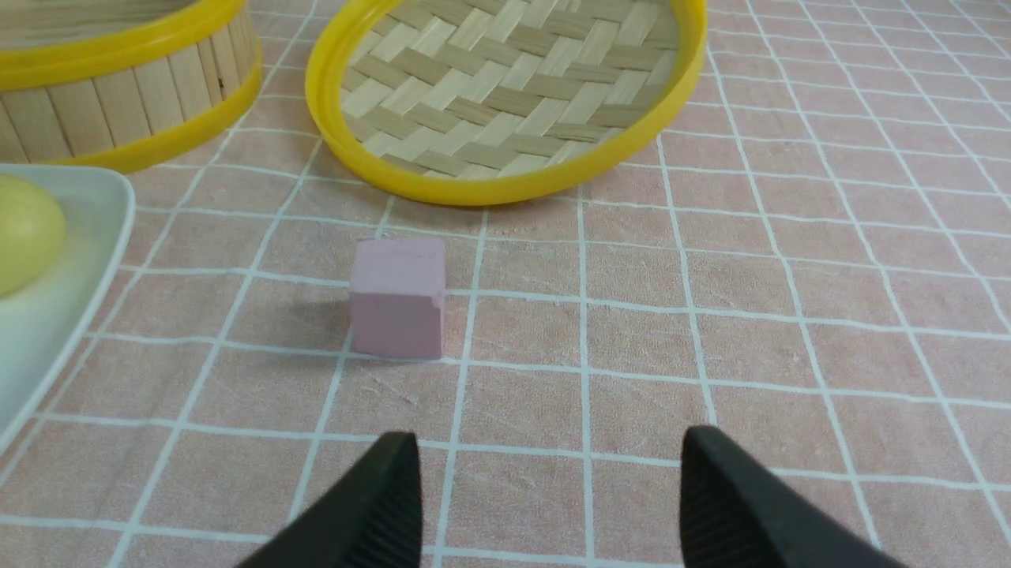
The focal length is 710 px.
Q: Teleop here, how wide is the pink cube at [398, 269] so I can set the jaws in inches?
A: about 1.4 in
Q: Quick one: depth of the pink cube at [398, 269] in inches?
A: about 10.7 in
